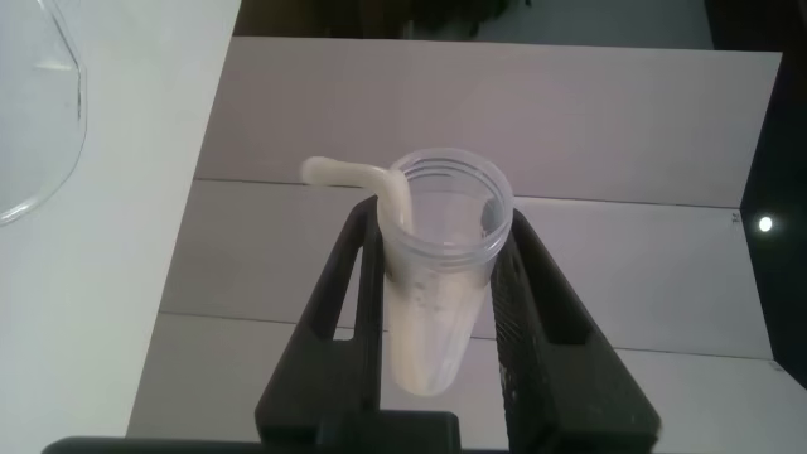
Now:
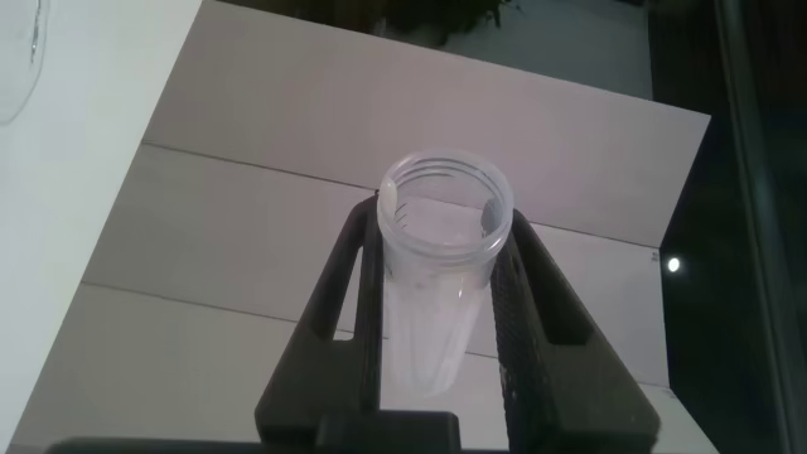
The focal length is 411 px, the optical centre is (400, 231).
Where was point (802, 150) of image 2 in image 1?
out of view
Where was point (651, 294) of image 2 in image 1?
[735, 260]
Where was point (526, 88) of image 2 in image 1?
[562, 63]
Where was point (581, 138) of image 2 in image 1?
[631, 104]
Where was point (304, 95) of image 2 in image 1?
[341, 110]
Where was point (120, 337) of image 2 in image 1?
[206, 360]
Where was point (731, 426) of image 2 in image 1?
out of view
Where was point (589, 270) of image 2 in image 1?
[659, 242]
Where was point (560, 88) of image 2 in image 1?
[599, 57]
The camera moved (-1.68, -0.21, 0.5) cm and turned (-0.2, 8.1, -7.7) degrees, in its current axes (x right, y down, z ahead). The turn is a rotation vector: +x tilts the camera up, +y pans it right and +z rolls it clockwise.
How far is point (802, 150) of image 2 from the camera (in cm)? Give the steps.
In image 1: out of view, so can't triangulate
Estimated depth ~ 247.7 cm
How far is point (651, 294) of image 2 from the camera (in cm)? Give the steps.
In image 1: (735, 260)
Lens distortion: small
With the camera's turn undone = (735, 260) rotated by (0.2, -8.1, 7.7) degrees = (642, 293)
Shift in x = 642 - 651 = -9 px, too small to triangulate
Estimated depth ~ 112.9 cm
